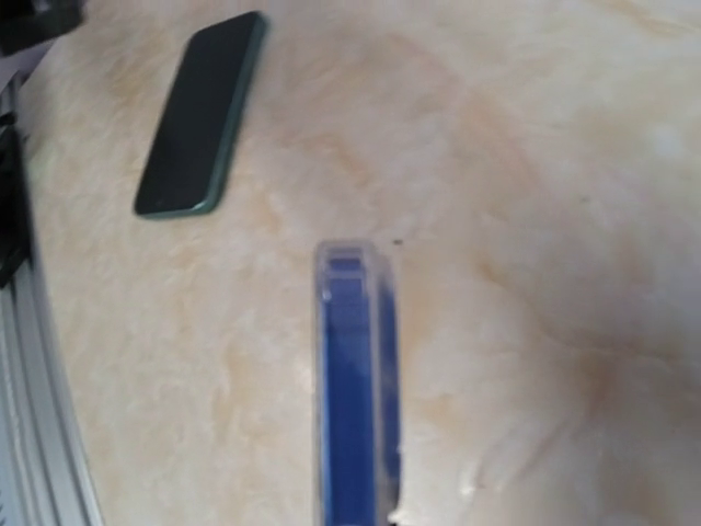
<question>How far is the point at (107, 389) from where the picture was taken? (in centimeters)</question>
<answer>About 32 cm</answer>
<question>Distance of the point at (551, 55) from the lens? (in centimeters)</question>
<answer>About 23 cm</answer>
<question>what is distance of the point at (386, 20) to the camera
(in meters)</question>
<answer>About 0.29 m</answer>
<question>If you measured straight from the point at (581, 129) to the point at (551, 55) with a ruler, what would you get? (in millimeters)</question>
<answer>About 42 mm</answer>
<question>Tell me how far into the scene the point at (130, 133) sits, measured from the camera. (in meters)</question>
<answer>About 0.40 m</answer>
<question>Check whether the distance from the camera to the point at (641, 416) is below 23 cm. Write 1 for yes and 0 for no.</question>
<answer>1</answer>
